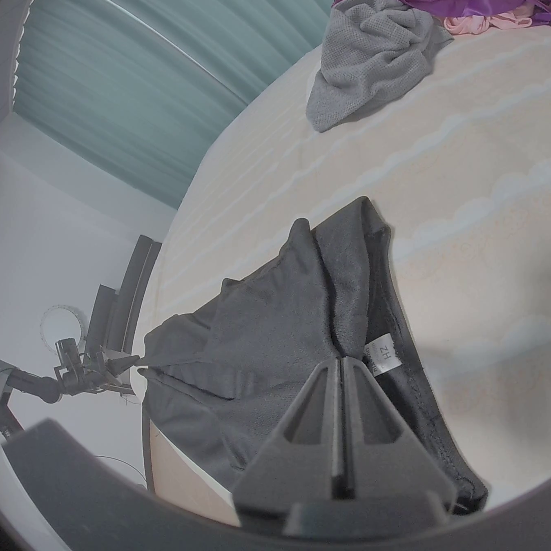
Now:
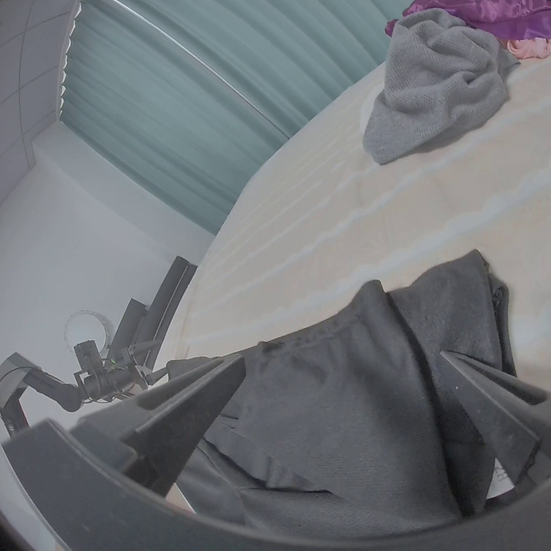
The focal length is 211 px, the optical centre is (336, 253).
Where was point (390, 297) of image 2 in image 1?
[313, 232]
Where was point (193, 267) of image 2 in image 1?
[158, 244]
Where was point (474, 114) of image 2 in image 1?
[392, 88]
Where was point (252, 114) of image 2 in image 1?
[210, 82]
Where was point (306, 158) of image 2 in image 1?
[261, 127]
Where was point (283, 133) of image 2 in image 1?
[242, 100]
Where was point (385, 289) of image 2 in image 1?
[311, 227]
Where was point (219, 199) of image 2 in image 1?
[176, 173]
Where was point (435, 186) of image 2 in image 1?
[354, 150]
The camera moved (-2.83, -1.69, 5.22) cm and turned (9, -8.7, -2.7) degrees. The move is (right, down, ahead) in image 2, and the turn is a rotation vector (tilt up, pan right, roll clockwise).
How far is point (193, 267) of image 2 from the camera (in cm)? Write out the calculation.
Match in image 1: (158, 244)
Lens distortion: too large to triangulate
Estimated depth ≈ 195.7 cm
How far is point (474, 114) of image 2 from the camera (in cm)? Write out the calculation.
Match in image 1: (392, 88)
Lens distortion: too large to triangulate
Estimated depth ≈ 15.0 cm
